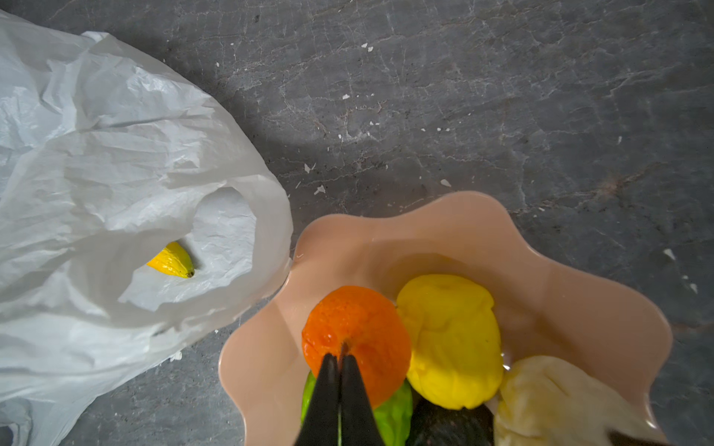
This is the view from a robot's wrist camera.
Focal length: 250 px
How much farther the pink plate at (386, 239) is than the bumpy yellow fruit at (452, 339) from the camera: 4 centimeters.
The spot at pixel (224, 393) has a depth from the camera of 22 centimeters.
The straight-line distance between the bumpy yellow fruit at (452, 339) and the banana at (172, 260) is 23 centimeters.
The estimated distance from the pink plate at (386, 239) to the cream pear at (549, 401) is 11 centimeters.
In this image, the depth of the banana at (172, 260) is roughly 23 centimeters.
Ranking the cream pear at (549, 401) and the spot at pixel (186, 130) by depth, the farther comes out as the spot at pixel (186, 130).
